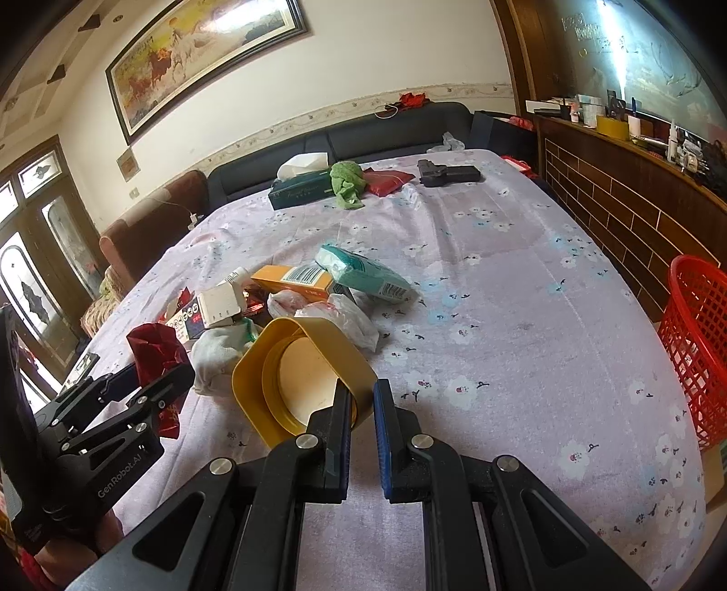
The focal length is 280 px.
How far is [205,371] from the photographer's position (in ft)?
0.616

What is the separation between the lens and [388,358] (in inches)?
8.35

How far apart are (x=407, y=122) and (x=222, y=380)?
1567mm

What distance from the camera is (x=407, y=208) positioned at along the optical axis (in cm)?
39.8

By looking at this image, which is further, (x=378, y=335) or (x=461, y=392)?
(x=378, y=335)

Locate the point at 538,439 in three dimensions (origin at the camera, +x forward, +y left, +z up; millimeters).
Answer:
(132, -110, -77)

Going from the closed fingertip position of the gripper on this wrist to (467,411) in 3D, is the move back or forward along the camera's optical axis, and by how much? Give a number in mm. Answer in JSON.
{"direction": "forward", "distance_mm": 33}

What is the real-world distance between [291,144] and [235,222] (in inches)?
46.61

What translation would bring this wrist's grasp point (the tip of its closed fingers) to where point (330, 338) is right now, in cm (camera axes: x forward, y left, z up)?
(0.3, 1.5, 2.5)

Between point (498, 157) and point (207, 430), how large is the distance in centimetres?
74.7

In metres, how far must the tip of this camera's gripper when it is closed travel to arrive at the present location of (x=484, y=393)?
0.093

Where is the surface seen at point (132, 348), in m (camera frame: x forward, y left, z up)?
(0.142, 0.152, -0.023)

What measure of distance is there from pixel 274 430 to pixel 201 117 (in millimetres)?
2341

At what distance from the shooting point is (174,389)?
0.471ft

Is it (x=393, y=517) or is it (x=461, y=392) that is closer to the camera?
(x=393, y=517)

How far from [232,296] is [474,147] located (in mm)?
1371

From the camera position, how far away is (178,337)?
0.248m

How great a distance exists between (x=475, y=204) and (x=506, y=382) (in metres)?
0.303

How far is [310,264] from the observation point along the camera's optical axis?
0.255 meters

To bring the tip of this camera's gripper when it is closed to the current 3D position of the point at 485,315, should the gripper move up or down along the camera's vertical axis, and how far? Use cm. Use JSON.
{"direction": "up", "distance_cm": 3.6}

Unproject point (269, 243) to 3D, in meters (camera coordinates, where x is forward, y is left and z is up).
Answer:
(0.447, 0.151, 0.120)

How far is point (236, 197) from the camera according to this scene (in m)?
1.623

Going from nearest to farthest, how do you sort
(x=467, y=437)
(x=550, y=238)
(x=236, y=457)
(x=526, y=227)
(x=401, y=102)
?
(x=467, y=437)
(x=236, y=457)
(x=550, y=238)
(x=526, y=227)
(x=401, y=102)

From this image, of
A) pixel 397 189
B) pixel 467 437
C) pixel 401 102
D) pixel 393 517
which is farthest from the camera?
pixel 401 102

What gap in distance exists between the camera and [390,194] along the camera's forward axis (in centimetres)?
46.4

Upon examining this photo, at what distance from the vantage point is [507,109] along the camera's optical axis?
118.3cm

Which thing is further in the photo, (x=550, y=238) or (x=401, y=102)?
(x=401, y=102)
